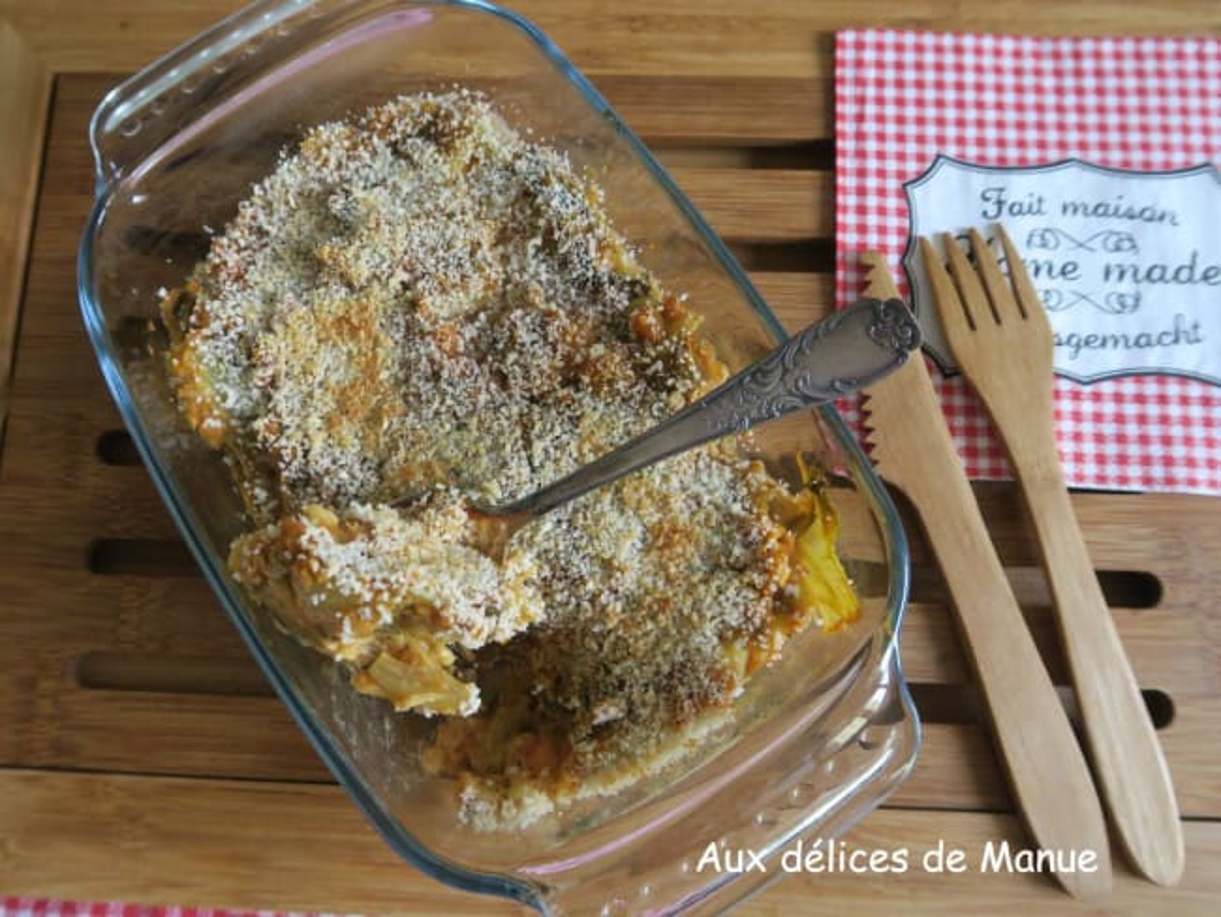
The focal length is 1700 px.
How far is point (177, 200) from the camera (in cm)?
42.7
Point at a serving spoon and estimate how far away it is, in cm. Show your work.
Position in the image: (735, 404)
Edge pixels: (479, 532), (911, 318)
Size in the image = sqrt((911 - 479)^2 + (532 - 318)^2) = 482 px
Physical size: about 10.3 cm
Distance from the camera = focal length * physical size / size in the image = 1700 * 10.3 / 482 = 36.3 cm
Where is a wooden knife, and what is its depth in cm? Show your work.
Position in the image: (987, 621)
Edge pixels: (863, 260), (1094, 891)
Size in the image = sqrt((1094 - 863)^2 + (891 - 260)^2) = 672 px
Physical size: about 16.9 cm
Distance from the camera = focal length * physical size / size in the image = 1700 * 16.9 / 672 = 42.8 cm
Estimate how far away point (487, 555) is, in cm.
38.1
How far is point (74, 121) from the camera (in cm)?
46.9
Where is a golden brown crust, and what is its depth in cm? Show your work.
Position in the image: (485, 397)
Edge pixels: (293, 155), (677, 752)
Size in the image = sqrt((677 - 293)^2 + (752 - 155)^2) = 710 px
Physical size: about 16.7 cm
Distance from the camera = focal length * physical size / size in the image = 1700 * 16.7 / 710 = 40.0 cm
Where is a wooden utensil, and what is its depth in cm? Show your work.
Position in the image: (1084, 617)
Edge pixels: (972, 233), (1169, 882)
Size in the image = sqrt((1169 - 972)^2 + (882 - 233)^2) = 678 px
Physical size: about 17.3 cm
Distance from the camera = focal length * physical size / size in the image = 1700 * 17.3 / 678 = 43.4 cm
